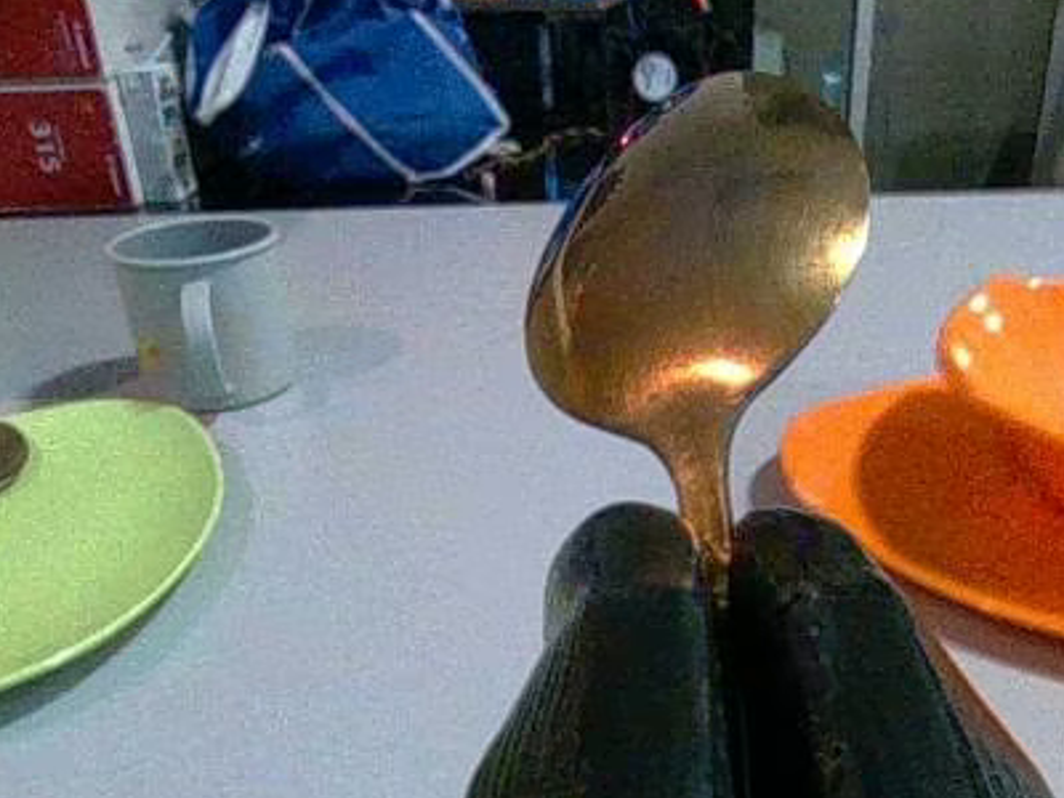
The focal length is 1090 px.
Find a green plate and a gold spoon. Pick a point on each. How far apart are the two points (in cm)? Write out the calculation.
Green plate: at (57, 562), depth ≈ 38.4 cm
Gold spoon: at (708, 248), depth ≈ 12.1 cm
Offset in the image plane ≈ 22.0 cm
Depth offset = 38.4 − 12.1 = 26.3 cm
Distance = √(offset in the image plane² + depth offset²) = √(22.0² + 26.3²) = 34.3 cm
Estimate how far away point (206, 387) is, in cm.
50.0
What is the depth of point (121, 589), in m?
0.363
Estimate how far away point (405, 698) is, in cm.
33.0
